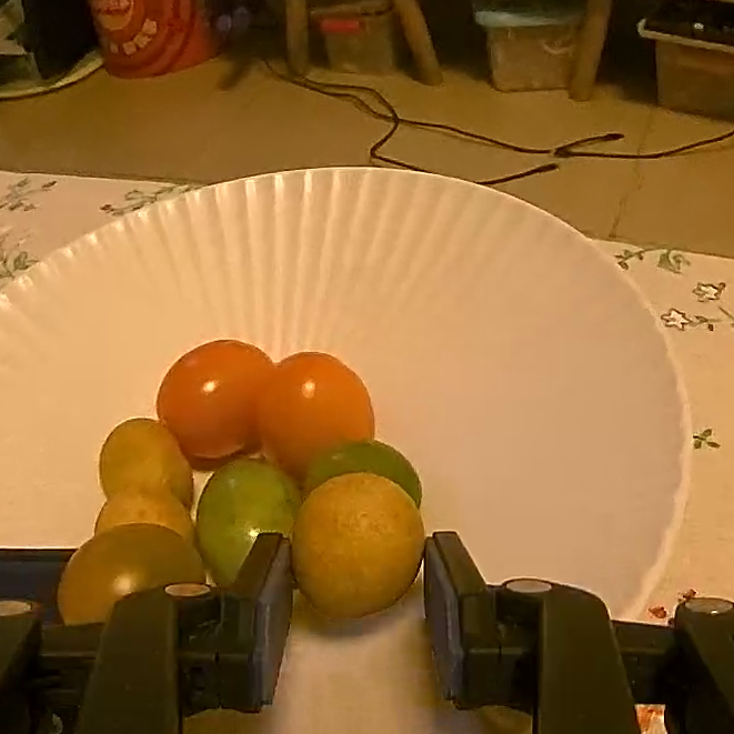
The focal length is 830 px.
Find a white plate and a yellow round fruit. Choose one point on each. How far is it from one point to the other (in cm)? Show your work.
White plate: at (513, 360), depth ≈ 21.5 cm
Yellow round fruit: at (359, 530), depth ≈ 15.4 cm
Gap across the image ≈ 5.2 cm
Depth gap = 21.5 - 15.4 = 6.1 cm
Straight-line distance = sqrt(gap across the image^2 + depth gap^2) = sqrt(5.2^2 + 6.1^2) = 8.0 cm
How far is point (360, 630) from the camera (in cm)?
17.3
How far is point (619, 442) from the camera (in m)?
0.176
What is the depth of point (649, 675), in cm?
8.9
